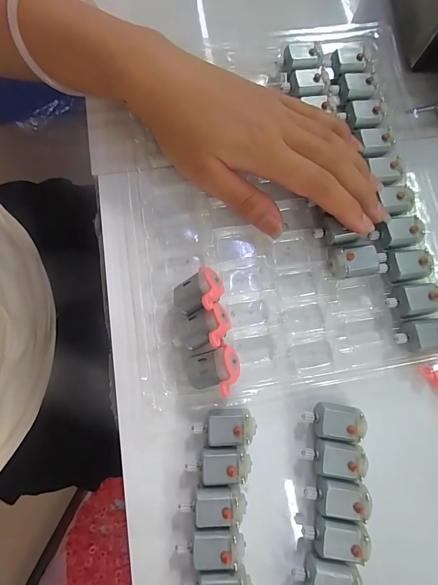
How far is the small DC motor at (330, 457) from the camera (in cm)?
18.0
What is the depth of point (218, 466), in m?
0.169
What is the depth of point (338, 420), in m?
0.177
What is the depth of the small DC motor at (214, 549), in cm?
16.8
